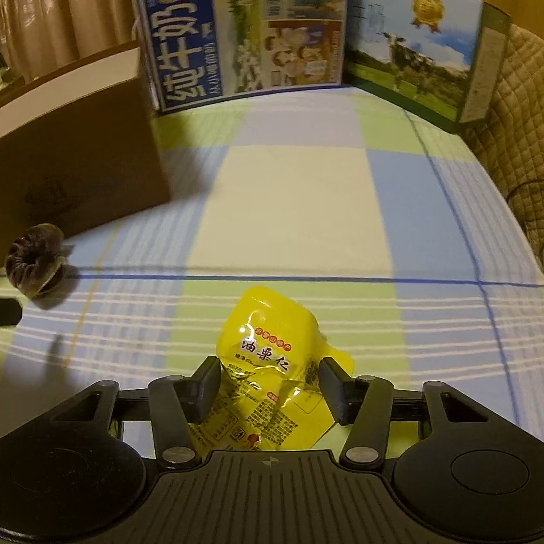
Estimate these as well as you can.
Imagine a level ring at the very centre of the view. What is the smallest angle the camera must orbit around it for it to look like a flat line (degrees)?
About 53°
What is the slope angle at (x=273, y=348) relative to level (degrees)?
About 16°
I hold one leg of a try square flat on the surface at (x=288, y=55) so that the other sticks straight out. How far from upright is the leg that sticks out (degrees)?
About 89°
